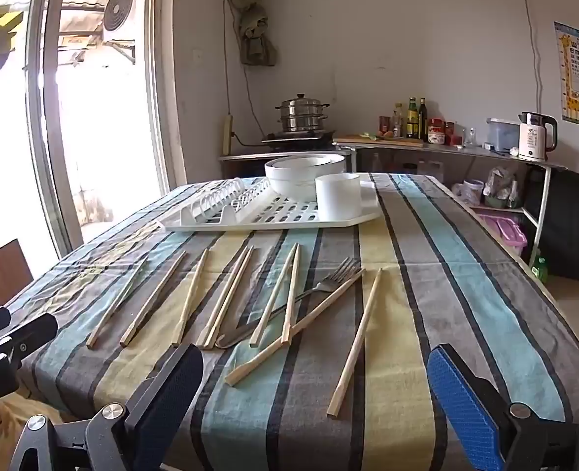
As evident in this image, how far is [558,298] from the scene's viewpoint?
3.823 feet

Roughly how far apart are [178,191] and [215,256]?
541 mm

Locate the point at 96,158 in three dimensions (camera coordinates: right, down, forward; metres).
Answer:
(-2.120, -0.895, 2.778)

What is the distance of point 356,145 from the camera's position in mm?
1378

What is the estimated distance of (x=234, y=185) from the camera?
0.68 meters

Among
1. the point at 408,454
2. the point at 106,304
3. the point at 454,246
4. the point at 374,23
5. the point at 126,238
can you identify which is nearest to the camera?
the point at 408,454

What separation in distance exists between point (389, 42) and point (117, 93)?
2415mm

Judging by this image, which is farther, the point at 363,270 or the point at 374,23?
the point at 374,23

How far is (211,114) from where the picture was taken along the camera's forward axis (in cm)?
153.3

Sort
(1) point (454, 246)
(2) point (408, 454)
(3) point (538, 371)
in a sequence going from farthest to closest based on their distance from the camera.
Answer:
(1) point (454, 246) → (3) point (538, 371) → (2) point (408, 454)

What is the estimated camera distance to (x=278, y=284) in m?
0.31

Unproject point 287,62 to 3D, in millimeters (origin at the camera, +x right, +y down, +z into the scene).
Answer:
(-35, -1145, 1773)

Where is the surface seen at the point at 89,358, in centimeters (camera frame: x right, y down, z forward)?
(-18.5, 10.5, 21.5)

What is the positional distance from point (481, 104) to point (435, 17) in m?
0.61

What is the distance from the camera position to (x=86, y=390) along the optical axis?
0.600ft

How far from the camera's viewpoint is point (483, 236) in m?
0.38

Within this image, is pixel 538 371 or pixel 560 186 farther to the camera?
pixel 560 186

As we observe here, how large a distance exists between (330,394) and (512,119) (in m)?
1.93

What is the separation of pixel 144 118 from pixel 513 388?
1.67 metres

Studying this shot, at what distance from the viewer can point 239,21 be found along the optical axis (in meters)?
1.60

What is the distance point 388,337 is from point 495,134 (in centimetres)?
162.4

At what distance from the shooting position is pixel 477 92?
4.583 feet
